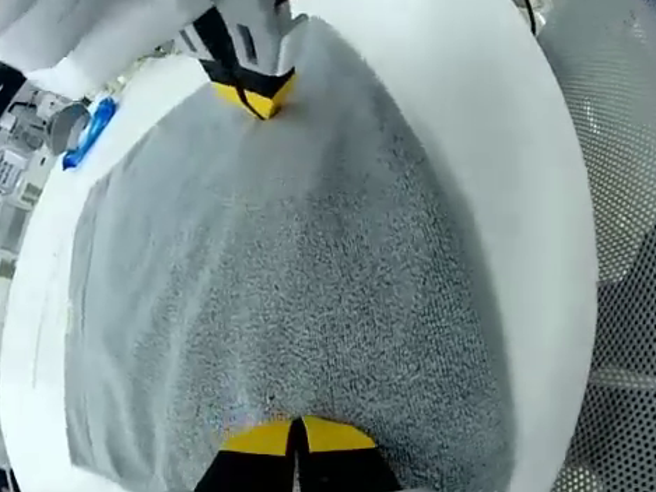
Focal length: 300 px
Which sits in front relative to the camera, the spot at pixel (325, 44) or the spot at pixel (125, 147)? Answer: the spot at pixel (325, 44)
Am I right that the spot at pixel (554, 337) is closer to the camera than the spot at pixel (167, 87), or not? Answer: yes
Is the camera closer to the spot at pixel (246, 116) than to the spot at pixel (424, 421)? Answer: no
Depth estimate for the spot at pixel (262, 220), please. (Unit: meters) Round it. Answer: about 0.15 meters
